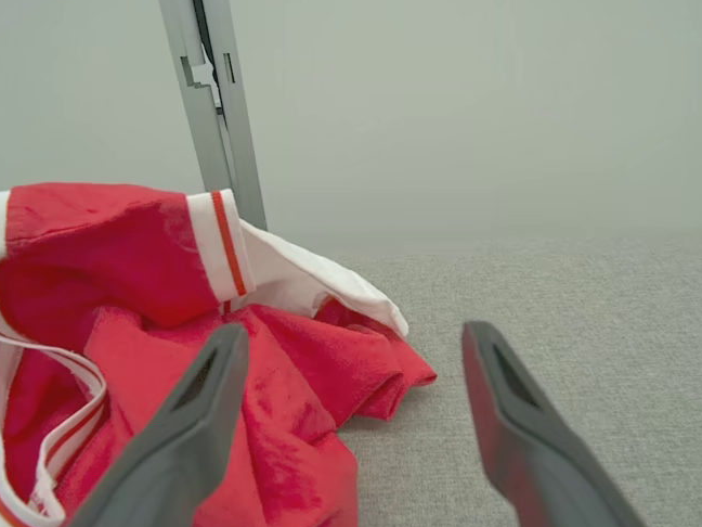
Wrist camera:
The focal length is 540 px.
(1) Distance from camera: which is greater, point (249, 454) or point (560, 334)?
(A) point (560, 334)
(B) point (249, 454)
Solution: A
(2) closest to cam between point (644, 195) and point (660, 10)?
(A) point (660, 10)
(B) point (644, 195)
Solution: A
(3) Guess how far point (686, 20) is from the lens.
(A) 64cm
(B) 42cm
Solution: A
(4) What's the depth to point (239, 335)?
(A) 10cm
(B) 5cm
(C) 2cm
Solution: A
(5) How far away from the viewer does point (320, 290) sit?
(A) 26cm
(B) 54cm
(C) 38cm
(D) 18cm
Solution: A
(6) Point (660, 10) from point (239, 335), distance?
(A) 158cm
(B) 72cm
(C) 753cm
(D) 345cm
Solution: B
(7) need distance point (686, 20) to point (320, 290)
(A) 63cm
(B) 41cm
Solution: A
